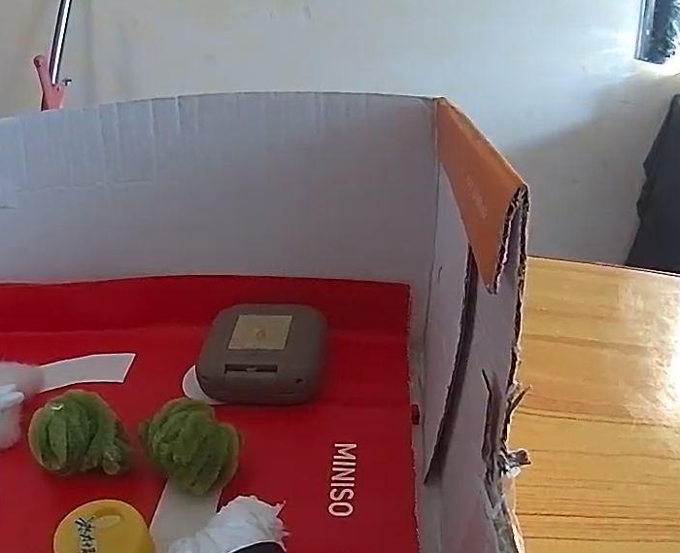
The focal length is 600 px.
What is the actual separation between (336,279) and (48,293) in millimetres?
136

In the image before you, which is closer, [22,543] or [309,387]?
[22,543]

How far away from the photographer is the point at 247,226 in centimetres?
25.0

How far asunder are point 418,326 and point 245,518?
129mm

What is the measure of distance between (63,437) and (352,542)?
101 mm

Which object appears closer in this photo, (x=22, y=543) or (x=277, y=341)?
(x=22, y=543)

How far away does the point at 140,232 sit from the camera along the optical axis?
252mm

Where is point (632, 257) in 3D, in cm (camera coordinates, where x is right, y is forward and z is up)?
(62.9, 118.8, 6.9)

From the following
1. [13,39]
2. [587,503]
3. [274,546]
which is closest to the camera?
[274,546]

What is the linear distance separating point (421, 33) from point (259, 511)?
1.005 meters

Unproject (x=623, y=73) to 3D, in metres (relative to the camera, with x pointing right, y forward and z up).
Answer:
(0.523, 0.993, 0.407)

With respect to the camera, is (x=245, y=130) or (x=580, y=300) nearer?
(x=245, y=130)

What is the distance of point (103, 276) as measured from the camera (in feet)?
0.860

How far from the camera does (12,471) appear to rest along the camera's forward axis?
18.4cm

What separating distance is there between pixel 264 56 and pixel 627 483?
102.1 cm

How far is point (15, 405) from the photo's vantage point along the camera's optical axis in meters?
0.201

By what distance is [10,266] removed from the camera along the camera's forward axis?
260 millimetres

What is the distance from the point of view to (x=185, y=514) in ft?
0.561

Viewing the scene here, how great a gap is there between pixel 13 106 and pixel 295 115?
1.082 meters

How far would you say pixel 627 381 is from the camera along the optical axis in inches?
9.91

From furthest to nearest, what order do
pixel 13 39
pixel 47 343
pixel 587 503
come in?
pixel 13 39 → pixel 47 343 → pixel 587 503

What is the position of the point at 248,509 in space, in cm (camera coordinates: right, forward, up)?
(-2.5, 15.0, -6.2)

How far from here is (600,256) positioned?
119.9cm
